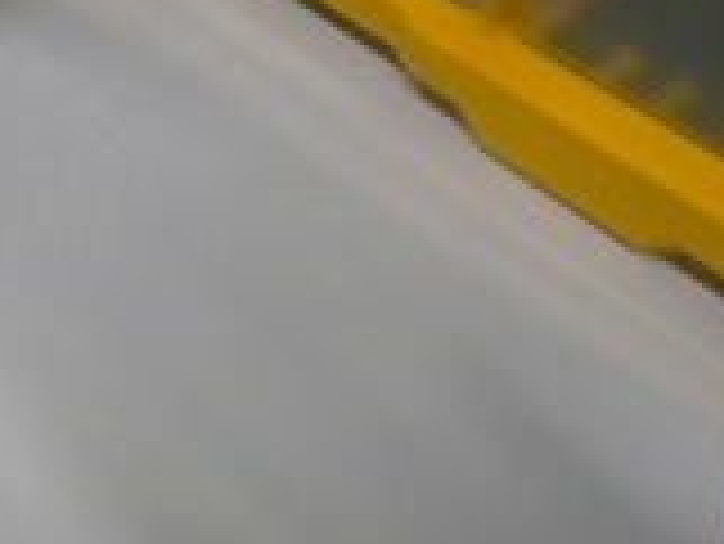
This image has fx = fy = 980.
**Question:** Tell me the distance between the camera and the spot at (681,51). (Unit: inches) Number only.
**Answer:** 8.6

**Question:** distance the spot at (681,51) and the spot at (591,456)
(Unit: inches) Number only.
**Answer:** 3.4

**Question:** Depth of the spot at (681,38) from the viewer? (Unit: inches) Number only.
**Answer:** 8.5

**Question:** please estimate depth for the spot at (667,514)
(Unit: inches) Number only.
**Answer:** 7.9

**Question:** Report the point-to-point distance between the spot at (204,164) and the spot at (681,38). (Unit: inches) Number only.
**Answer:** 4.5

**Question:** I want the one farther from the camera, the spot at (393,51) or the spot at (591,456).
**Answer:** spot at (393,51)

**Question:** What's the distance to the spot at (114,119) from the camera position? (Unit: inches) Number only.
**Answer:** 10.4

